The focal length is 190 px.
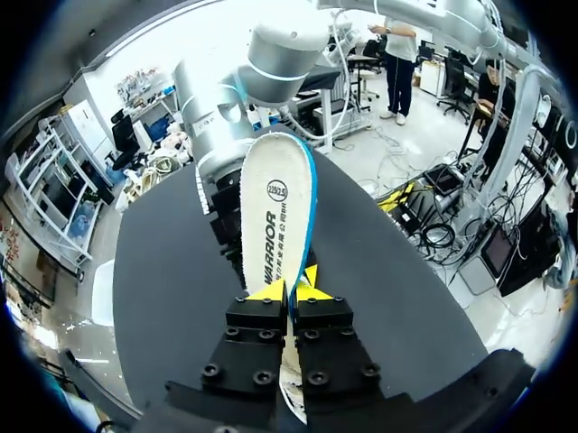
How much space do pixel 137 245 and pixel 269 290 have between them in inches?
20.13

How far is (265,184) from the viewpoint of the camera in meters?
0.120

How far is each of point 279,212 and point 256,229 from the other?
0.085 feet

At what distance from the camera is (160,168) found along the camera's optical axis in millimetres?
1008

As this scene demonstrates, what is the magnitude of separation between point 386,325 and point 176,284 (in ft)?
1.255

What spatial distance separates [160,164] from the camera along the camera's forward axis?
1005 millimetres

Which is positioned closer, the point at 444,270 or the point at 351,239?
the point at 351,239

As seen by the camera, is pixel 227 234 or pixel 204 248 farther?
pixel 204 248

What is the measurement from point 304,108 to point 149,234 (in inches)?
75.13

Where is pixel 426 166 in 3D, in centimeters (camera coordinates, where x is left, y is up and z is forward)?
(-125.2, 42.6, 140.2)

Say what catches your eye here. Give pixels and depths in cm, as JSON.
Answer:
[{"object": "thin insole", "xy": [275, 212], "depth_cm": 11.6}]

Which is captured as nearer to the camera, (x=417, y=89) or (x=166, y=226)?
(x=166, y=226)

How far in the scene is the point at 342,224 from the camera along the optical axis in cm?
33.3

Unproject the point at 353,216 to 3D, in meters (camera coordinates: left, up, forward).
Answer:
(-0.115, -0.006, 0.338)

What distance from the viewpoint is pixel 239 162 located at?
230 millimetres

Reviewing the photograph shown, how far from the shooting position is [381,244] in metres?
0.295

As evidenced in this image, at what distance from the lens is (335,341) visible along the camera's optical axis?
0.208 ft

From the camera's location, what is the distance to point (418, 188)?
2.988ft
